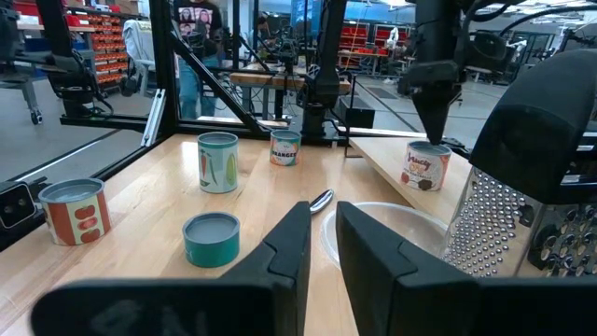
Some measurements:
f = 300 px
the point at (360, 41) z-depth (cm): 403.9
the point at (367, 232) to the point at (577, 185) straight line (cm): 13.9
distant one of the point at (236, 258), the point at (511, 215): point at (236, 258)
the point at (156, 64) depth value (cm): 70.6
farther from lens, the point at (577, 185) or the point at (367, 232): point at (577, 185)
the point at (360, 41) distance from the point at (236, 258) (cm): 420.2
the point at (59, 148) depth (cm): 266.4
